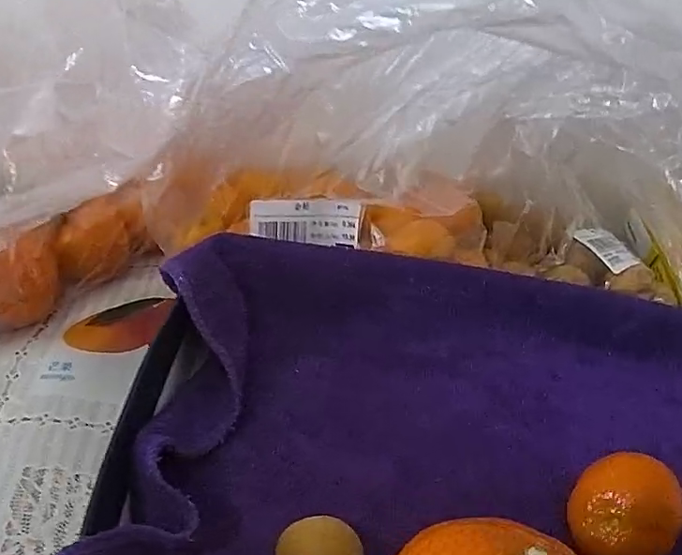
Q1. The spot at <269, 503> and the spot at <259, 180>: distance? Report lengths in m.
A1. 0.150

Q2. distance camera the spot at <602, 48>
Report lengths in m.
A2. 0.108

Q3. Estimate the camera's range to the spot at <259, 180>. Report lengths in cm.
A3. 27.2

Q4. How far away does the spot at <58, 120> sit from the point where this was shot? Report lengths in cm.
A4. 17.0

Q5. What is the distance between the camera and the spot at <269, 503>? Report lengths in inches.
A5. 7.2

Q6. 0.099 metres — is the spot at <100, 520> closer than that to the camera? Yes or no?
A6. No.

